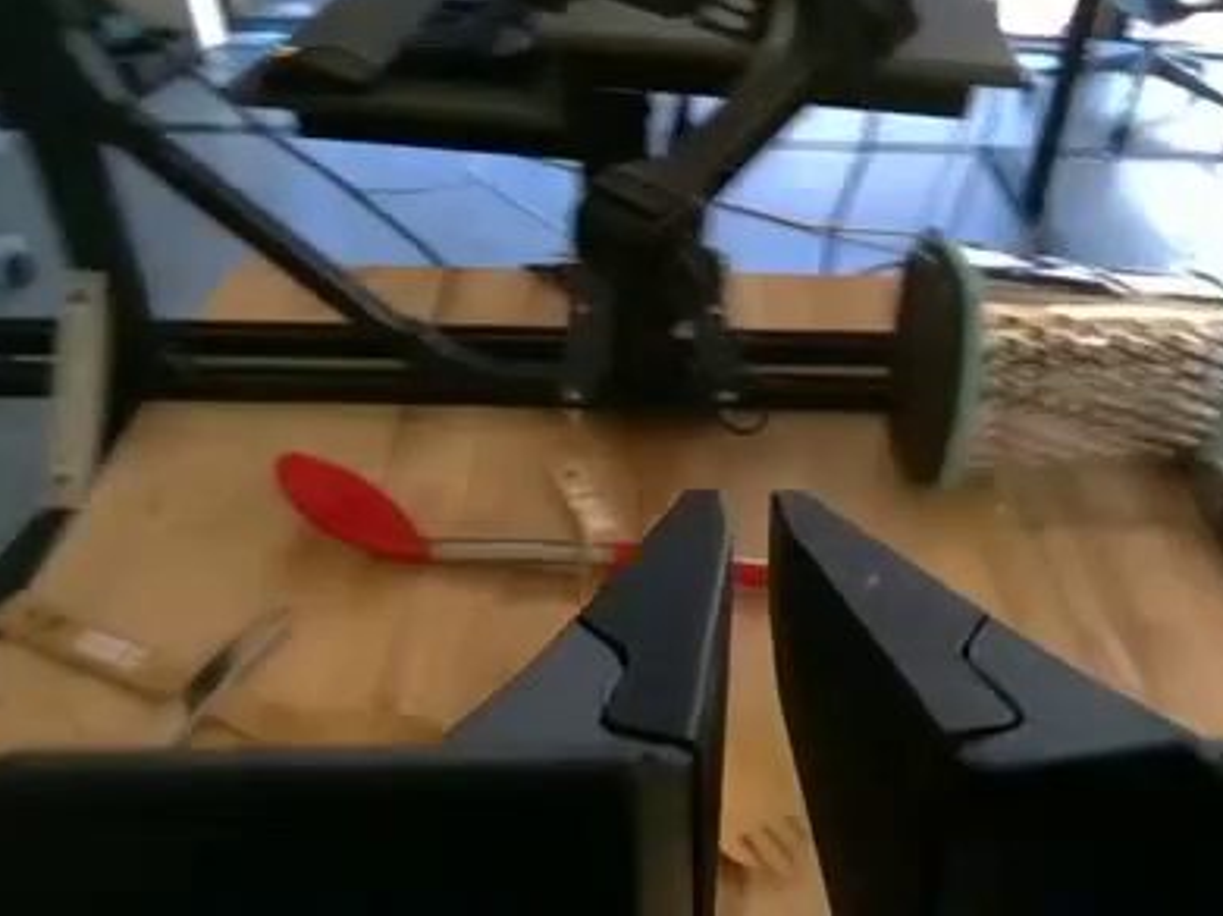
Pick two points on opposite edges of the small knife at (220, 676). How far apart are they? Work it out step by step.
True span ≈ 7.4 cm
Endpoints: (182, 716), (285, 609)
Apparent span = sqrt((285 - 182)^2 + (716 - 609)^2) = 149 px
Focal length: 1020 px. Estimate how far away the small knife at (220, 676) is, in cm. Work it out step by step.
Depth = focal length * true span / apparent span = 1020 * 7.4 / 149 = 50.7 cm
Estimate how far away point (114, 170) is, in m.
0.633
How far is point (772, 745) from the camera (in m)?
0.519
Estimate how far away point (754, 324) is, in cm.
81.3
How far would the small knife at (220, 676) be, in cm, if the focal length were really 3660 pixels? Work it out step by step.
Depth = focal length * true span / apparent span = 3660 * 7.4 / 149 = 181.8 cm
